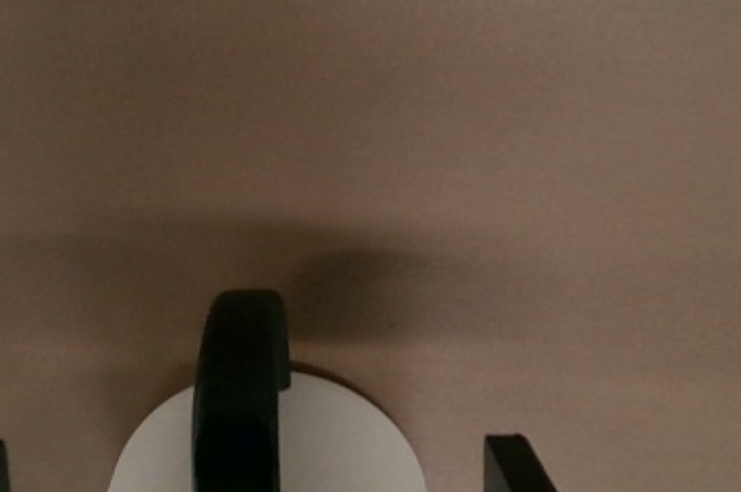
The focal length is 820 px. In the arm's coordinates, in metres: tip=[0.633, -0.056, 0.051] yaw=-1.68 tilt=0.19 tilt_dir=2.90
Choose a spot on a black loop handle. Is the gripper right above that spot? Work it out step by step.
Black loop handle: pixel (243, 418)
Going straight down, the gripper lands at: (248, 450)
Error right in the picture ≈ 0.000 m
Error up in the picture ≈ 0.012 m
Picture right, in the arm's axes = (cos(yaw), sin(yaw)) = (cos(-1.68), sin(-1.68)) = (-0.109, -0.994)
Picture up, in the arm's axes = (-sin(yaw), cos(yaw)) = (0.994, -0.109)
Move = error right × picture right + error up × picture up = 0.000 × (-0.109, -0.994) + 0.012 × (0.994, -0.109) = (0.012, -0.001) m
New position = tip + move = (0.633, -0.056) + (0.012, -0.001) = (0.645, -0.057) m
Distance to move = √(0.012² + (-0.001)²) = 0.012 m
Lined up (within 0.02 m)? 0.012 < 0.02, so yes
